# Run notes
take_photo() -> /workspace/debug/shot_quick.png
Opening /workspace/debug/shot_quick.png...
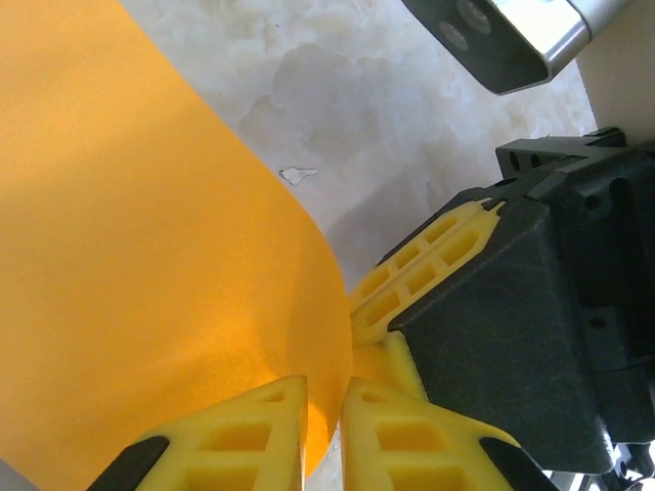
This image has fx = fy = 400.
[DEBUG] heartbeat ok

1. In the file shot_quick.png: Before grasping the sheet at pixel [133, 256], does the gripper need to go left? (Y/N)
Y.
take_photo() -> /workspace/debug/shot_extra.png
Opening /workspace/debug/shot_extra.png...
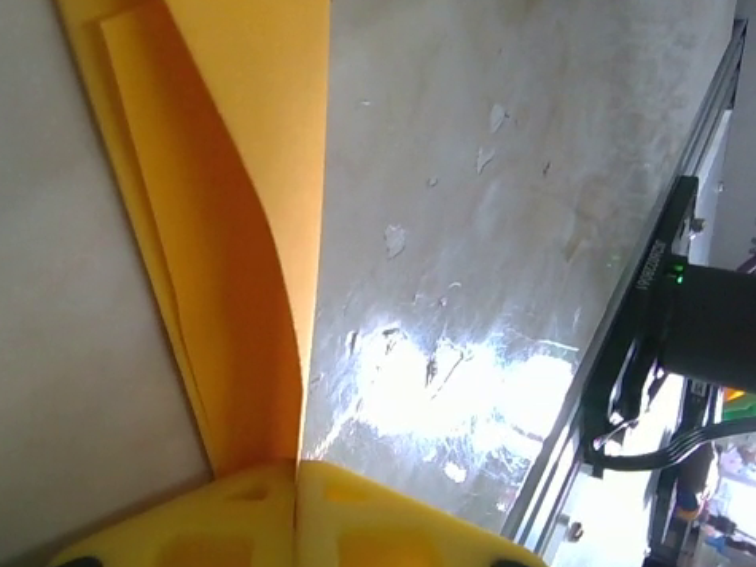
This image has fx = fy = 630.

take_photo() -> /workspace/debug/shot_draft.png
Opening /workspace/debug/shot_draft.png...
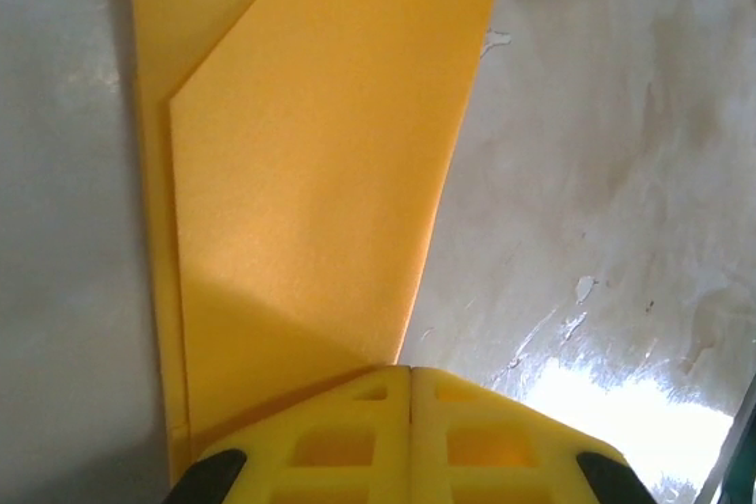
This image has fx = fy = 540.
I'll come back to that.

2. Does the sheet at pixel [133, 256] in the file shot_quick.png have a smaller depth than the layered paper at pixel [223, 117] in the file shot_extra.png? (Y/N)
N.
